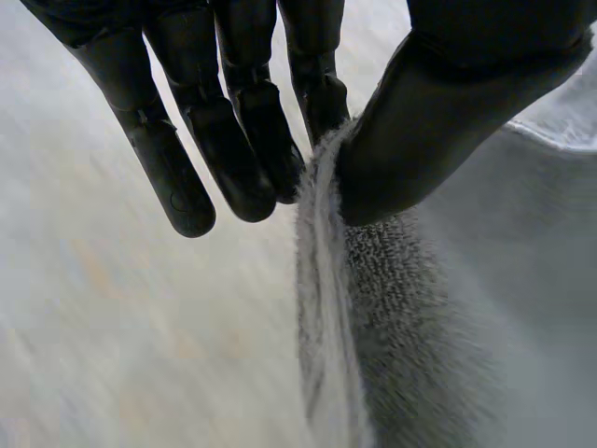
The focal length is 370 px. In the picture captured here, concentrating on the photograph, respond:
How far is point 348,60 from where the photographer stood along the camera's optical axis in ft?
2.304

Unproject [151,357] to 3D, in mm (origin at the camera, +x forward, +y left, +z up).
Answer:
(488, 198, -174)

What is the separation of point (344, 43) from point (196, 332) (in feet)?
1.955

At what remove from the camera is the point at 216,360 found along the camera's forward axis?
0.492 metres

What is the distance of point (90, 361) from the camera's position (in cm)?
49.7

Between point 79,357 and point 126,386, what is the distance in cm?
8.4

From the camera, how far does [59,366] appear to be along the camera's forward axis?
1.633 ft

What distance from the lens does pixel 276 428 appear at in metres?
0.457

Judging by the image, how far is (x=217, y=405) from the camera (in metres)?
0.462

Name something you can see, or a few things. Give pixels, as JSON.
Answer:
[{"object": "towel", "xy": [402, 307]}]

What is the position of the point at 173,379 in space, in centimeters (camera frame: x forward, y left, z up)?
(47.5, 16.5, -19.9)

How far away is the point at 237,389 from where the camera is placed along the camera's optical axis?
47.6 centimetres

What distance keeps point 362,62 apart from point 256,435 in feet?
2.133

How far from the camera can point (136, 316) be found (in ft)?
1.700

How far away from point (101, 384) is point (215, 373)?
155 mm
